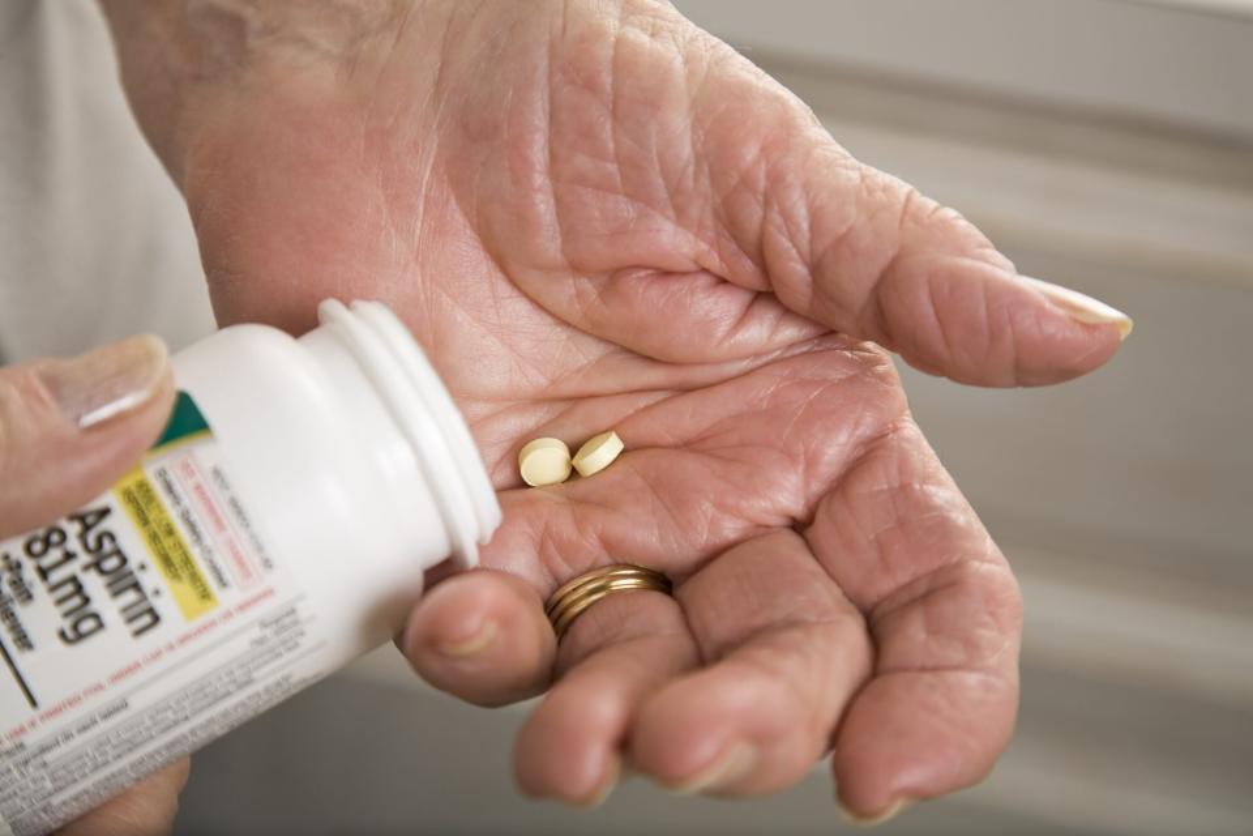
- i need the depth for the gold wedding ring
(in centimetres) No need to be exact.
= 28
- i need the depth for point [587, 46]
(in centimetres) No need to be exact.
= 30
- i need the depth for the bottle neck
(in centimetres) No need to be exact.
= 26
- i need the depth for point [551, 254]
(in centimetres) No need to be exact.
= 31
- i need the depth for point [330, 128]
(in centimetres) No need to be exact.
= 32
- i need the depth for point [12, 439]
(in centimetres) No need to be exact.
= 25
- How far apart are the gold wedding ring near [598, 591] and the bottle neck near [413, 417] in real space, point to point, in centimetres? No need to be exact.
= 4
